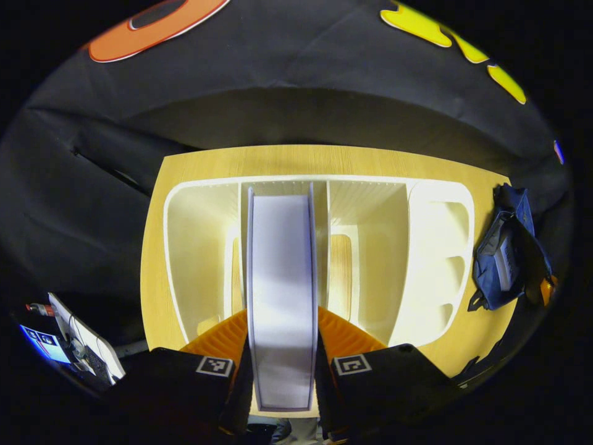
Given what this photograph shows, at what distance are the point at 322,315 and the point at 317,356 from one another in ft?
0.14

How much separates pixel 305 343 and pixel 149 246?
0.42 meters

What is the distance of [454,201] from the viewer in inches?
6.71

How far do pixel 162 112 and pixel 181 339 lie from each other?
0.52 m

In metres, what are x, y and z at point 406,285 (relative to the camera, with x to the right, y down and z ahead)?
(0.112, 0.071, 0.168)

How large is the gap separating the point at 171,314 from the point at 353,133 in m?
0.56

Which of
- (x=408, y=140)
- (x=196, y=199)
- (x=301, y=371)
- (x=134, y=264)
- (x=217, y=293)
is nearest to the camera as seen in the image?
(x=301, y=371)

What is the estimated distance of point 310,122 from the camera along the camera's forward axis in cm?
31.3

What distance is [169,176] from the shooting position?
39.5 cm

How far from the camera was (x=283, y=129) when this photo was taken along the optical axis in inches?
13.31

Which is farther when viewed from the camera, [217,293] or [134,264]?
[134,264]

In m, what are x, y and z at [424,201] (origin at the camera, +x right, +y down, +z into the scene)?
(0.130, -0.025, 0.170)

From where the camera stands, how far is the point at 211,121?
0.980ft

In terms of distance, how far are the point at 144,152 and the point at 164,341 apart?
1.795ft

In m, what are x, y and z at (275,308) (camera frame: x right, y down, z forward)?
(-0.011, 0.053, 0.098)

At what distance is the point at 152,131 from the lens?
0.971 ft

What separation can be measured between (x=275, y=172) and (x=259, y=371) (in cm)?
36.7

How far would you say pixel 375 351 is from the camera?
2.63 inches

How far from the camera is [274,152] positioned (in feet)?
1.29

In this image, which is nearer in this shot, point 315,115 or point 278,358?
point 278,358

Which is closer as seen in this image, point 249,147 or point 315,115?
point 315,115

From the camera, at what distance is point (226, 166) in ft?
1.28

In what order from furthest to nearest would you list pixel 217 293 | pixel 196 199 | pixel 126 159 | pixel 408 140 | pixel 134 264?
pixel 134 264 → pixel 126 159 → pixel 408 140 → pixel 217 293 → pixel 196 199
